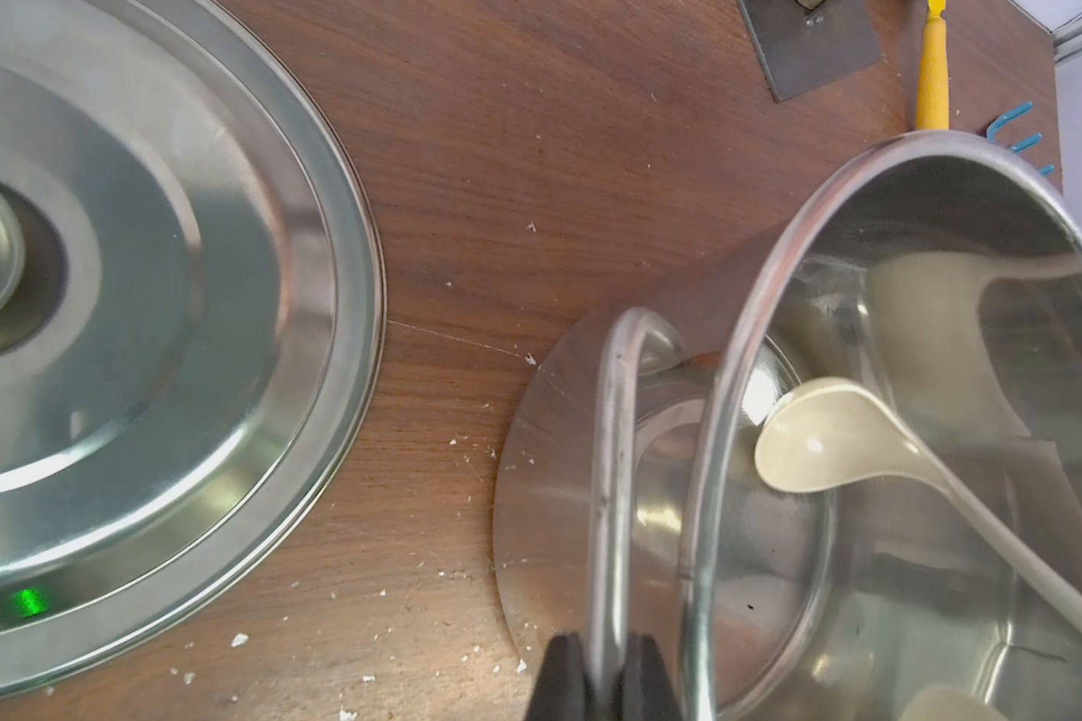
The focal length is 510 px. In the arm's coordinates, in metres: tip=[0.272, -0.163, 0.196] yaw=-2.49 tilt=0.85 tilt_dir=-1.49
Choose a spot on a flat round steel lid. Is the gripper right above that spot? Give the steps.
Flat round steel lid: pixel (108, 337)
Spot straight below the gripper: (407, 528)
Error right in the image ≈ -0.114 m
Error up in the image ≈ 0.071 m
Image right, in the arm's axes = (cos(yaw), sin(yaw)) = (cos(-2.49), sin(-2.49)) = (-0.795, -0.606)
Image up, in the arm's axes = (-sin(yaw), cos(yaw)) = (0.606, -0.795)
Move = error right × image right + error up × image up = -0.114 × (-0.795, -0.606) + 0.071 × (0.606, -0.795) = (0.134, 0.013) m
Goal = tip + move = (0.272, -0.163) + (0.134, 0.013) = (0.406, -0.150) m
Length of the move = √(0.134² + 0.013²) = 0.135 m
Lined up (within 0.02 m)? 0.135 ≥ 0.02, so no
